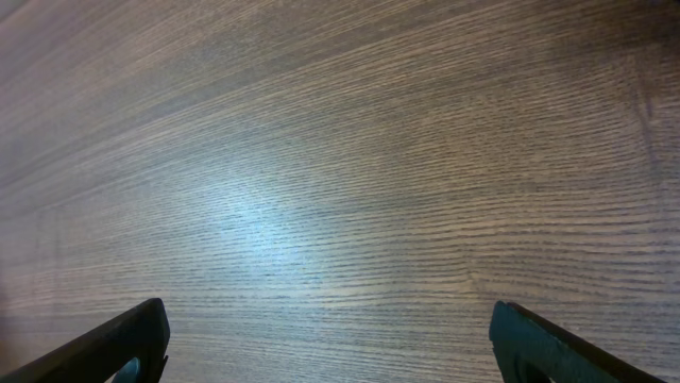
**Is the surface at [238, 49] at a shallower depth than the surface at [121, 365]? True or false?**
False.

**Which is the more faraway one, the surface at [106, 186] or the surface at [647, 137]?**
surface at [106, 186]

